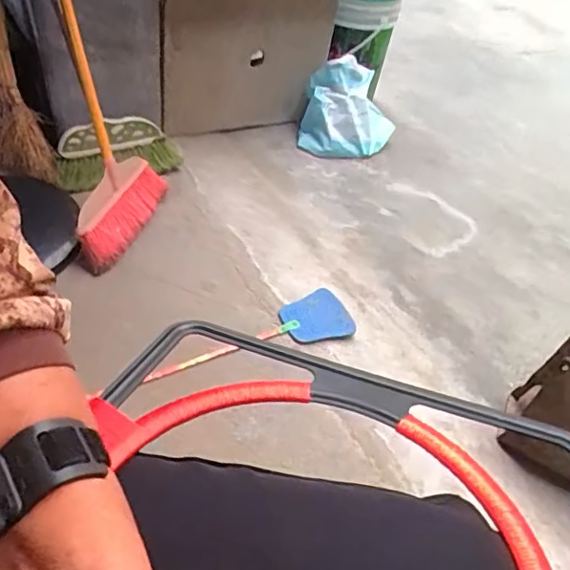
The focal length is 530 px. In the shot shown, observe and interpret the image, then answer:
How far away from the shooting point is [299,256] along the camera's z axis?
4.478 feet

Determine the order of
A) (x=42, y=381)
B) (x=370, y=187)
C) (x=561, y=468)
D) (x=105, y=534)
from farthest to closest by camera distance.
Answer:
(x=370, y=187), (x=561, y=468), (x=42, y=381), (x=105, y=534)

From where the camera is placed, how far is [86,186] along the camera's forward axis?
1.35m

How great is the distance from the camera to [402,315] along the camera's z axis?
47.76 inches

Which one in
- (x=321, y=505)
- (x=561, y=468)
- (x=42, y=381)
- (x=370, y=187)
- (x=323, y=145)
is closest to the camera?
(x=42, y=381)

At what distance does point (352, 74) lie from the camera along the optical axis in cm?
169.0

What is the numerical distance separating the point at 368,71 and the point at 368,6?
259 millimetres

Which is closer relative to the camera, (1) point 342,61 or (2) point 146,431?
(2) point 146,431

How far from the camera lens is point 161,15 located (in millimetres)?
1356

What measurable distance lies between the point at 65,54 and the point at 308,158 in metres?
0.81

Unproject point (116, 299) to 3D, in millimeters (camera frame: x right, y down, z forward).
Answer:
(-384, 34, 1211)

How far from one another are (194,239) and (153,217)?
126mm

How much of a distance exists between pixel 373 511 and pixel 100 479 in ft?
0.51

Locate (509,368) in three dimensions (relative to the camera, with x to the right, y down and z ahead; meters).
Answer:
(0.457, 0.170, 1.084)

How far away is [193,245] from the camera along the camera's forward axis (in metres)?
1.29

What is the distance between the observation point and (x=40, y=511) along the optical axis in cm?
23.5

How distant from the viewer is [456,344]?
1143mm

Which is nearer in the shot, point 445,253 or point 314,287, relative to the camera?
point 314,287

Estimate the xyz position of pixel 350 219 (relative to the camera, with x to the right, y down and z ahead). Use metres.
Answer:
(0.188, -0.188, 1.528)

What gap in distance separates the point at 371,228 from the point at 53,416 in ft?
4.30

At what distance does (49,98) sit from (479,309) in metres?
1.17

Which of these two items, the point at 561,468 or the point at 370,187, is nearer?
the point at 561,468

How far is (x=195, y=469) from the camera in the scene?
33.2 cm
